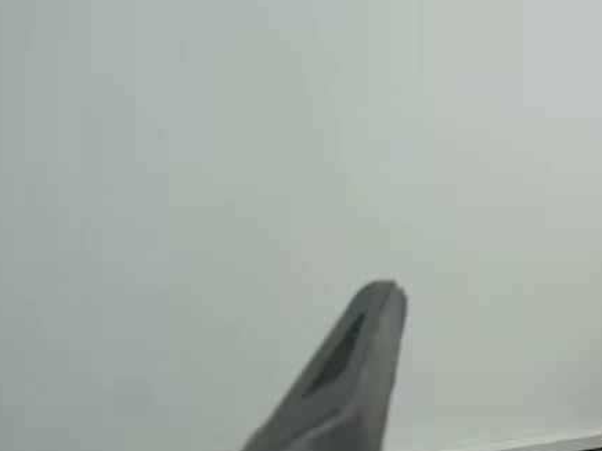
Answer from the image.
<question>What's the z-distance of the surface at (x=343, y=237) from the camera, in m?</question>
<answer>0.686</answer>
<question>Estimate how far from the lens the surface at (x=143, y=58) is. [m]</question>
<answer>0.617</answer>
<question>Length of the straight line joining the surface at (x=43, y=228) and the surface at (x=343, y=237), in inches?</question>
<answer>10.0</answer>
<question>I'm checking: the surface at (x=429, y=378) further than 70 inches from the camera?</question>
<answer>No</answer>
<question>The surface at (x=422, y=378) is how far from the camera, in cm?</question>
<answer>75.9</answer>
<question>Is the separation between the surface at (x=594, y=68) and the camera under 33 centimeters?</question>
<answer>No</answer>
